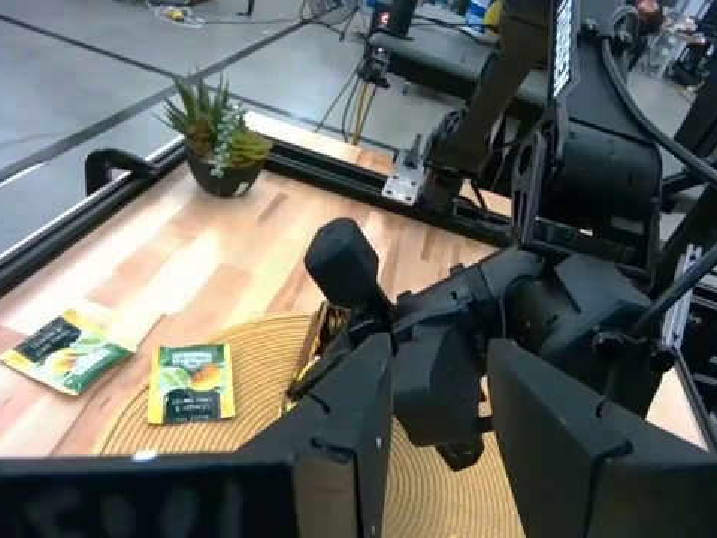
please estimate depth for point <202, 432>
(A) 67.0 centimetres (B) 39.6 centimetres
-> B
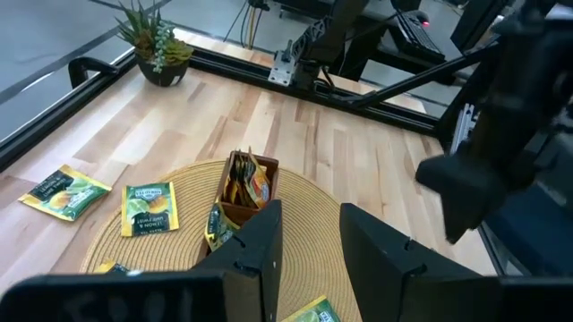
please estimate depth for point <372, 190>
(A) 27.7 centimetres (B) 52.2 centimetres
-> B
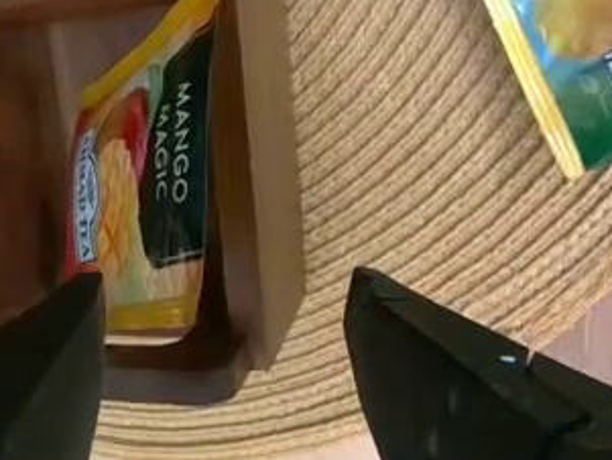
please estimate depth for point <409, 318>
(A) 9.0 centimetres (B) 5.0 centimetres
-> A
